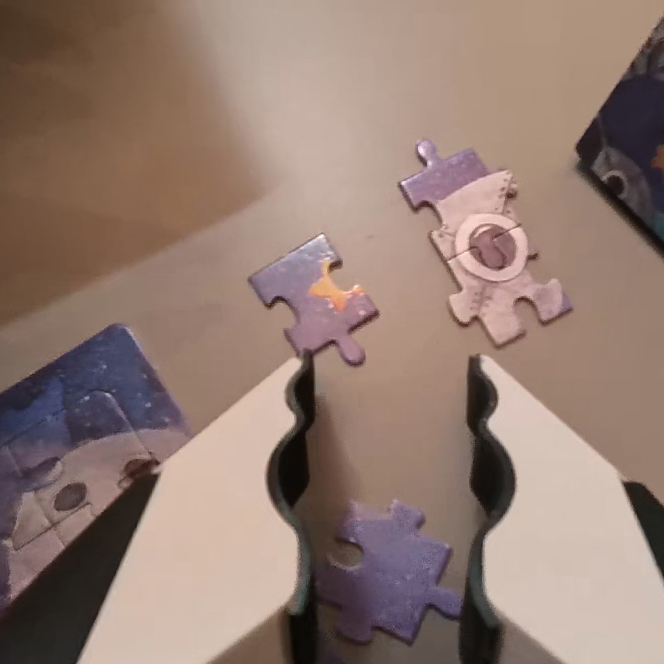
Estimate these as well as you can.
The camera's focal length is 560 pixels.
- What is the distance between the camera and the grey counter at 232,31? Use m.
- 0.213 m
- please estimate depth for the spot at pixel 256,367
Use m.
- 0.168 m
- What distance is the spot at pixel 126,276 from the camera at? Use m.
- 0.183 m
- What is the range offset of the spot at pixel 405,623 behind the spot at pixel 280,410? Use m.
- 0.028 m
- does the camera sit more than 0.5 m from the spot at pixel 119,151
Yes or no?
- no
